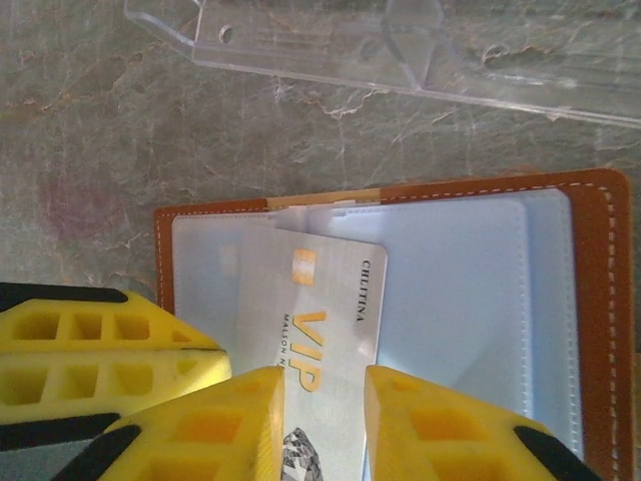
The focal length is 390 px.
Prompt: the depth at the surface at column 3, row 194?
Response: ~10.2 in

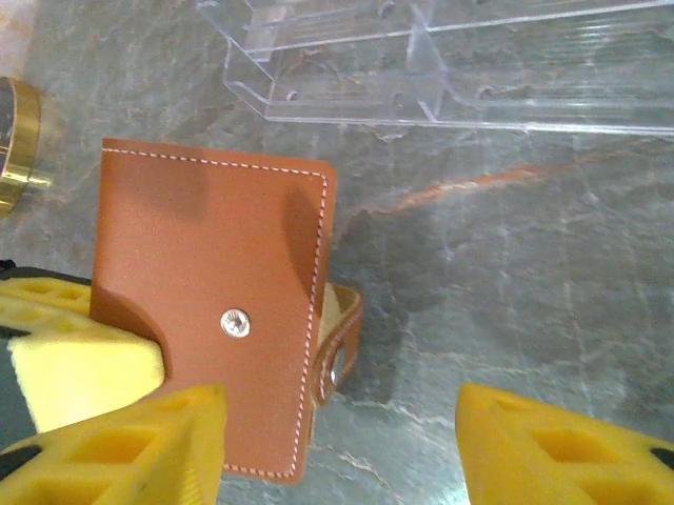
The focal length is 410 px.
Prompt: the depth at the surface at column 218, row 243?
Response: ~5.0 in

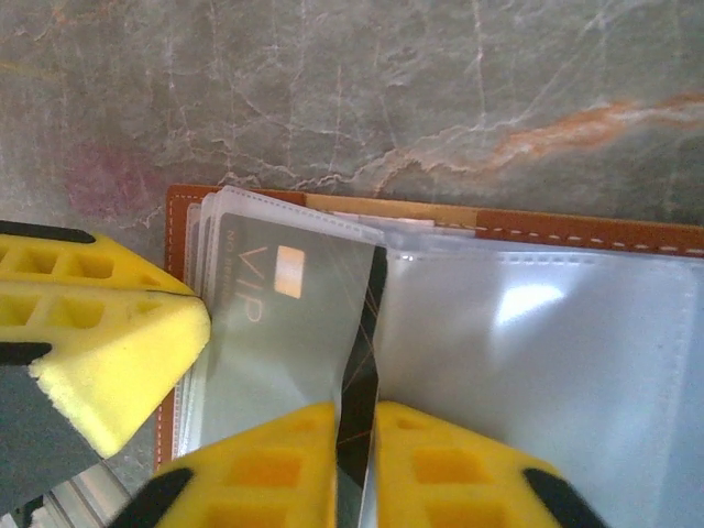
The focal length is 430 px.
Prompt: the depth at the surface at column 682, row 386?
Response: ~2.5 in

